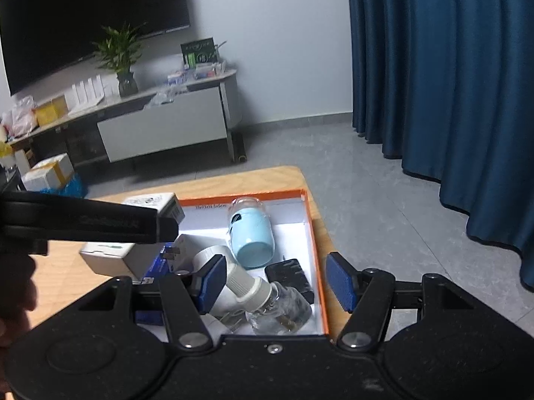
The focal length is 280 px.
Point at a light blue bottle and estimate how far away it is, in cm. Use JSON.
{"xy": [251, 233], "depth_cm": 27.5}
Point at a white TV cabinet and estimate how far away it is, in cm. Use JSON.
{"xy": [161, 125], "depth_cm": 113.9}
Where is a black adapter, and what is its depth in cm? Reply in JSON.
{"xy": [290, 276], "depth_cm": 24.9}
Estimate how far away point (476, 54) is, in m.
0.612
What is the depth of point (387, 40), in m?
1.034
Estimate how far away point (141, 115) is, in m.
1.097
